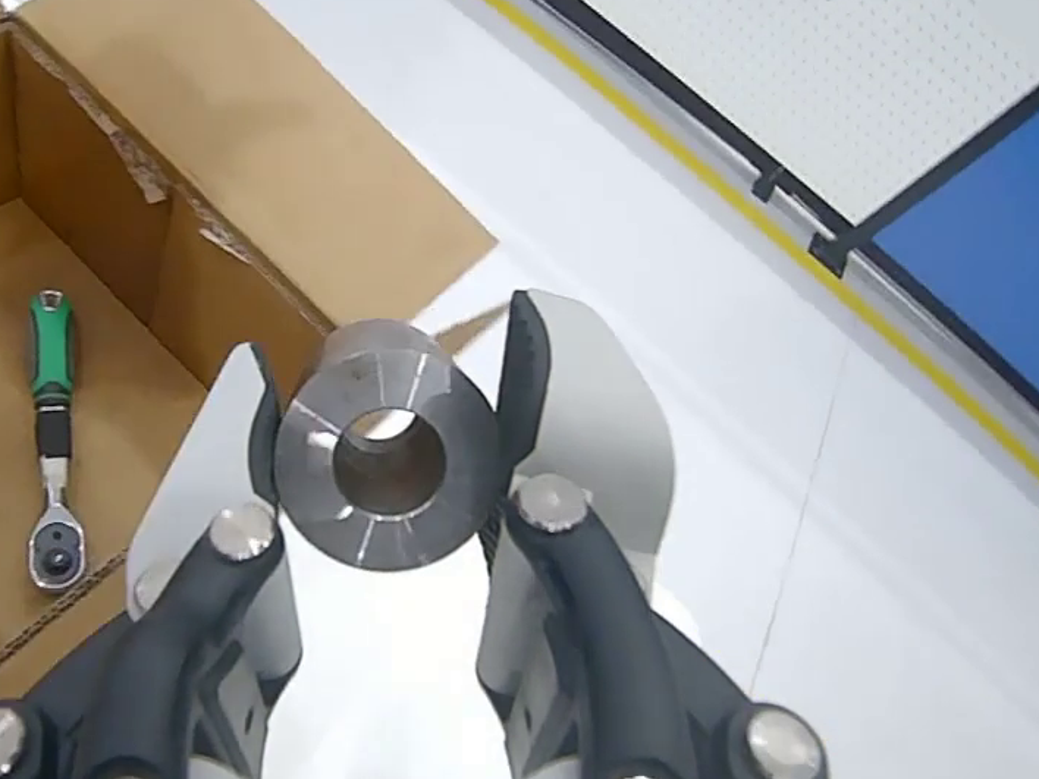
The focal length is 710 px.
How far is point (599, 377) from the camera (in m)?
0.105
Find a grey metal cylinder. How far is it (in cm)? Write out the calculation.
Pixel: (389, 477)
Endpoints: (333, 556), (448, 356)
Size in the image = √((448 - 333)² + (556 - 356)²) = 231 px
True size ≈ 3.6 cm
Distance = focal length · true size / size in the image = 710 · 3.6 / 231 = 11.1 cm
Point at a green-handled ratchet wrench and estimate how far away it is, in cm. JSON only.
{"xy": [57, 546], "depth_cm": 40.7}
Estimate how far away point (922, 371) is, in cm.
203.7
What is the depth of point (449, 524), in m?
0.113
